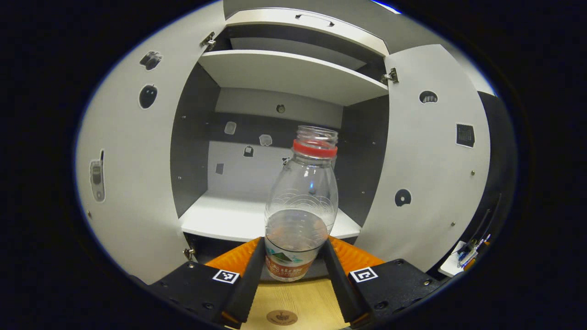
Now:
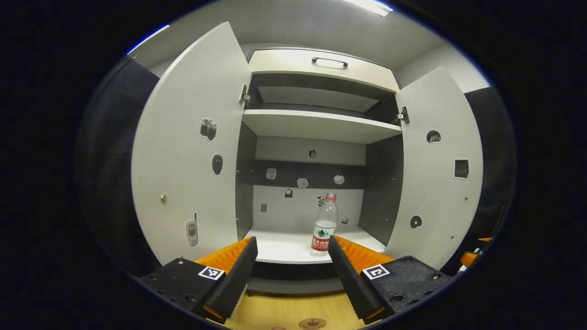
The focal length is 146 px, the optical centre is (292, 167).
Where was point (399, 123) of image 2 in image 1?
[386, 82]
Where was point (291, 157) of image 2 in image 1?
[255, 111]
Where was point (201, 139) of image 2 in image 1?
[137, 68]
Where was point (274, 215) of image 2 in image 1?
[231, 177]
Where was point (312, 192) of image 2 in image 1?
[277, 152]
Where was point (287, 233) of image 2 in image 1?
[244, 201]
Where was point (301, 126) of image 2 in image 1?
[268, 71]
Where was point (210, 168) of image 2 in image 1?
[137, 100]
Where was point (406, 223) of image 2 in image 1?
[389, 199]
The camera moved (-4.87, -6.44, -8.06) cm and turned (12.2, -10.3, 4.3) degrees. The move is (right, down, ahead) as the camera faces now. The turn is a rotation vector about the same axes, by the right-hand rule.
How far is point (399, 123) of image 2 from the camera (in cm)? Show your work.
Same point in image 1: (386, 82)
Lens distortion: too large to triangulate
Estimated depth ≈ 35.9 cm
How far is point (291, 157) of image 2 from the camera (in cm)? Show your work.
Same point in image 1: (255, 111)
Lens distortion: too large to triangulate
Estimated depth ≈ 61.2 cm
